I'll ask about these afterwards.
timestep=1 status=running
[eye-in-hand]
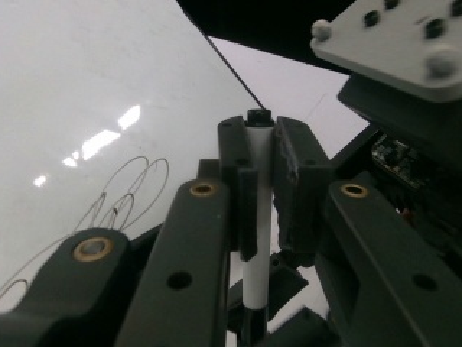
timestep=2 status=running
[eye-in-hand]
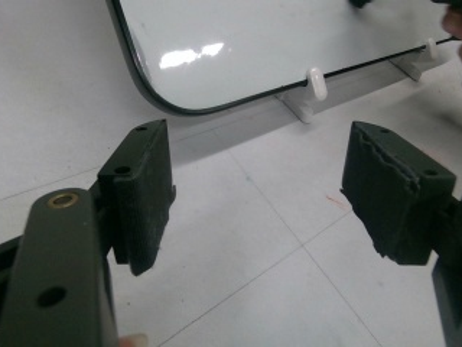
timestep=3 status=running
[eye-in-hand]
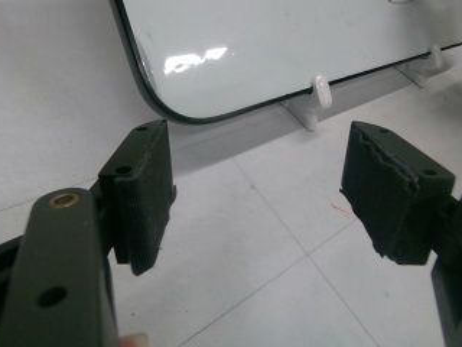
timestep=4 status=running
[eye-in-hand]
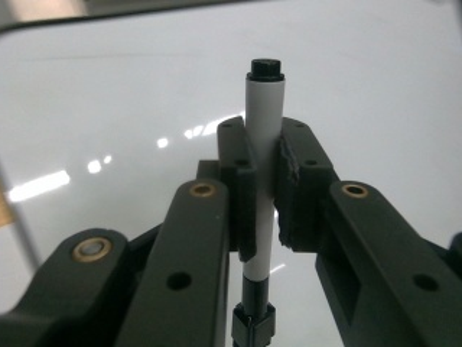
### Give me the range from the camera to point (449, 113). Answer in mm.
272

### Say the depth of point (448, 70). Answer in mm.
280

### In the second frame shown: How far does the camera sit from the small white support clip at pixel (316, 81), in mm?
210

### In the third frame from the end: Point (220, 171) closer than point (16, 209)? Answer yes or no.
no

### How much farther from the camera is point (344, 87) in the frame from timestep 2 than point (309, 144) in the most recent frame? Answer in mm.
181

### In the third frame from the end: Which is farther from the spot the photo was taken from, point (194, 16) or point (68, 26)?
point (68, 26)

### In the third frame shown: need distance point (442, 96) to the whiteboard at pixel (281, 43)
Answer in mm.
224

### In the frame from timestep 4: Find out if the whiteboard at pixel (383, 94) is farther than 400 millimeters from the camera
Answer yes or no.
no

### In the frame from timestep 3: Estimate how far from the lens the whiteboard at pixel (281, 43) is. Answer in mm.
195

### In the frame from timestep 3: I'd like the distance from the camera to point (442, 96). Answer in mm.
317

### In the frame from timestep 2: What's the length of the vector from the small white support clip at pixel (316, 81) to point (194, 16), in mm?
92

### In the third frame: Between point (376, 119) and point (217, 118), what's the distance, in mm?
159

